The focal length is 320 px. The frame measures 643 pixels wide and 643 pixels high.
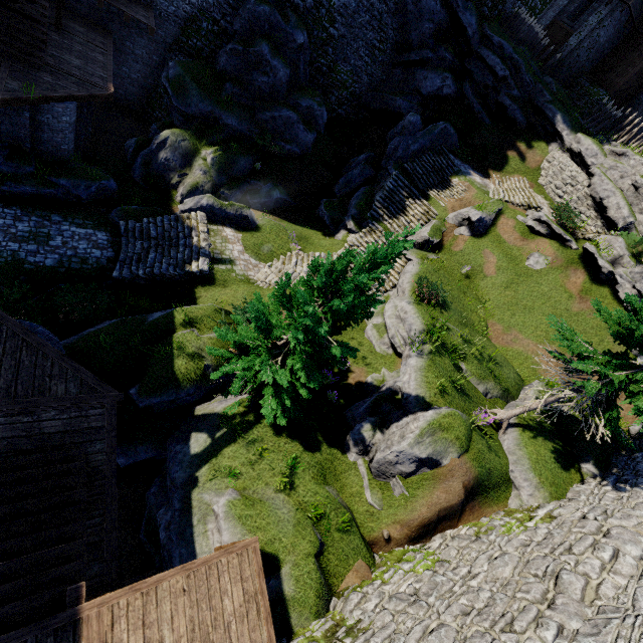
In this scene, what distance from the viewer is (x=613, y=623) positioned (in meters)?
5.22

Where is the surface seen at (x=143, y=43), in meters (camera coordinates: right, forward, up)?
(-11.22, 20.23, 17.48)

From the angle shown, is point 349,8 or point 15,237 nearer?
point 15,237

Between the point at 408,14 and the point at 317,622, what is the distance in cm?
3299

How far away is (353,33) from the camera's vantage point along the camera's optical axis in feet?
74.8

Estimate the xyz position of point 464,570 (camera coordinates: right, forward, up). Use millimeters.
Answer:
(3441, 7727, -5976)

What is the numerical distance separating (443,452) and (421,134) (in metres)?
22.7

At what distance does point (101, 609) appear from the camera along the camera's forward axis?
5.39 meters

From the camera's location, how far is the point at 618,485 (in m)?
9.98

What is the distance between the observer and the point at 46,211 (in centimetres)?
1478

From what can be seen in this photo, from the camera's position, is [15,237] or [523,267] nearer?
[15,237]

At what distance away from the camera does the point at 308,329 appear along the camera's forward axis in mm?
8359

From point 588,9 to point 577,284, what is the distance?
2504 centimetres

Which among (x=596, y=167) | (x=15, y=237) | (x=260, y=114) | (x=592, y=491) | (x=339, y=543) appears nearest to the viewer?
(x=339, y=543)

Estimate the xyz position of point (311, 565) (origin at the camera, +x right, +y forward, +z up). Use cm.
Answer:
(-24, 810, -614)

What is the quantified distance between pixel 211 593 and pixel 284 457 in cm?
407

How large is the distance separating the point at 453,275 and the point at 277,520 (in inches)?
628

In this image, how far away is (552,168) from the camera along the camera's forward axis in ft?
81.1

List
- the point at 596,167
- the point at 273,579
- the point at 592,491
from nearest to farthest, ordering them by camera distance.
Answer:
the point at 273,579 → the point at 592,491 → the point at 596,167

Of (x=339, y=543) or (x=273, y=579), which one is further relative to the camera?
(x=339, y=543)

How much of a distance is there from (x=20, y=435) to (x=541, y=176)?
3321 centimetres

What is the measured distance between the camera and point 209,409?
1098cm

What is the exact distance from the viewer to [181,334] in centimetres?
1173
